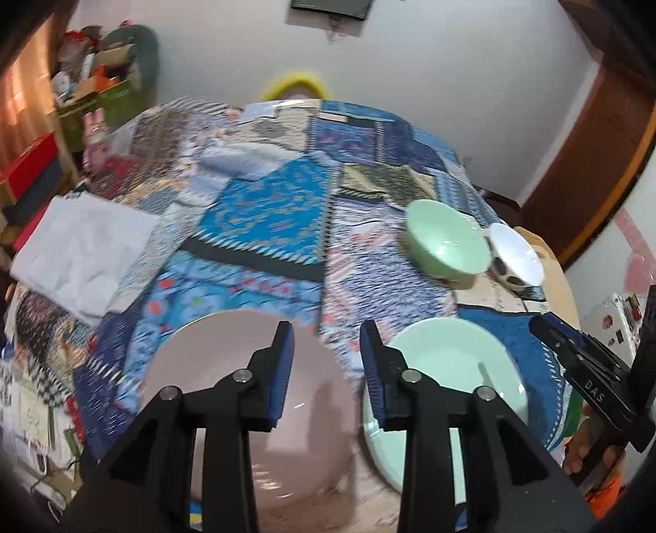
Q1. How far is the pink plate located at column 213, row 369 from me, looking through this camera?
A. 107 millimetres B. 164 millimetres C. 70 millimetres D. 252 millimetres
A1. B.

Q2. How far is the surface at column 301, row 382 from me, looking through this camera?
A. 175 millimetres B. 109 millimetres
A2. A.

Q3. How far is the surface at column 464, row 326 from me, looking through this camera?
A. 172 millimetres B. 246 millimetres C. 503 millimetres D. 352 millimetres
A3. B.

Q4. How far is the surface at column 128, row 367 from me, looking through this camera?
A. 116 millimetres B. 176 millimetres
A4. B.

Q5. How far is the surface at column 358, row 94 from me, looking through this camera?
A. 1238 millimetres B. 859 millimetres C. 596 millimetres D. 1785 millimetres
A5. A.

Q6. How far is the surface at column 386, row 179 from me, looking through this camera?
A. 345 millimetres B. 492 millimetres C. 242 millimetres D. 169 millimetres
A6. B.

